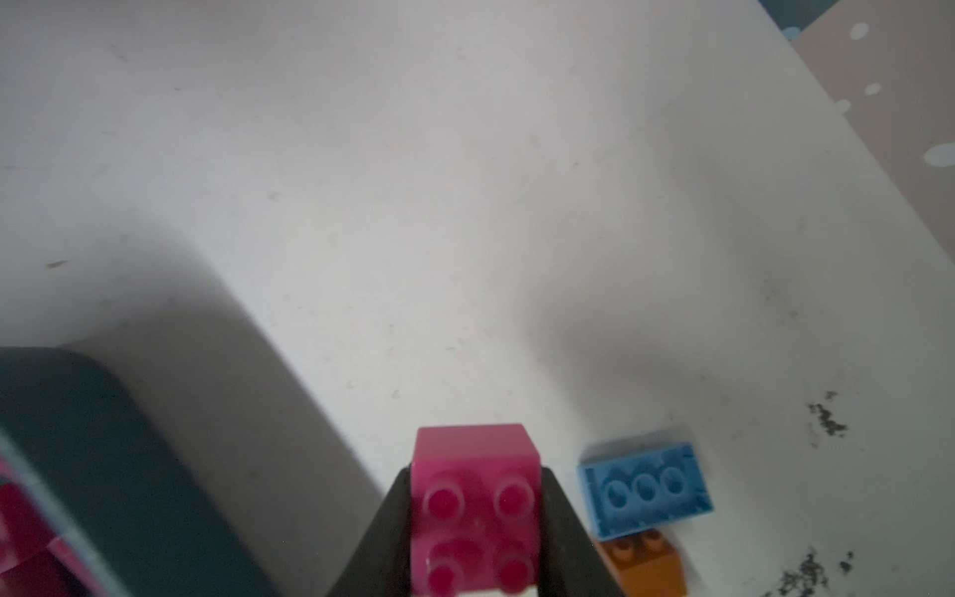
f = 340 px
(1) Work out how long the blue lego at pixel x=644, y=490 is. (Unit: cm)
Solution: approx. 6.6 cm
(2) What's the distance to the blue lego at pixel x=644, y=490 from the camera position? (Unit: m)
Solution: approx. 0.179 m
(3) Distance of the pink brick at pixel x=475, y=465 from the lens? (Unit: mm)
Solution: approx. 81 mm
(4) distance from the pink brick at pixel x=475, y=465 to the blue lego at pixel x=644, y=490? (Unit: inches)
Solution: approx. 5.7 in
